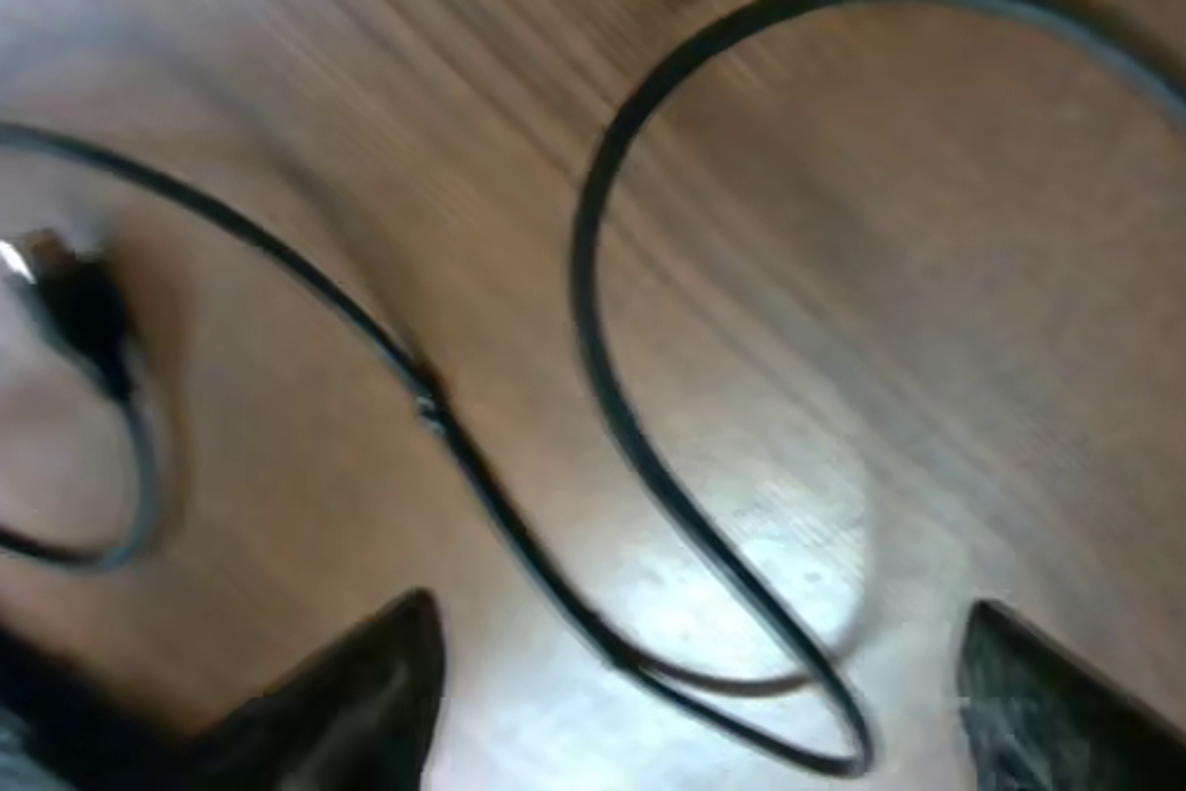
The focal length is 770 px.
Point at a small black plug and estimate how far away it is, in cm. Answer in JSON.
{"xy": [64, 282], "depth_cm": 21.7}
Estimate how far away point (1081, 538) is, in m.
0.191
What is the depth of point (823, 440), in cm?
19.5
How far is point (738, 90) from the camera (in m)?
0.166
